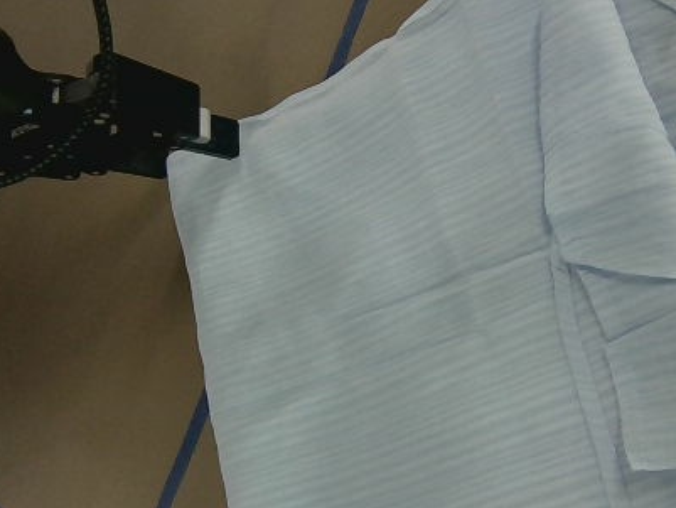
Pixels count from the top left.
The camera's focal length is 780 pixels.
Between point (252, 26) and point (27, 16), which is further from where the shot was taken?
Point (27, 16).
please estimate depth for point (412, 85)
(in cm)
40.9cm.
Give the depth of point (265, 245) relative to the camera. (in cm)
43.1cm.
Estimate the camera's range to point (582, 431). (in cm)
32.8cm.
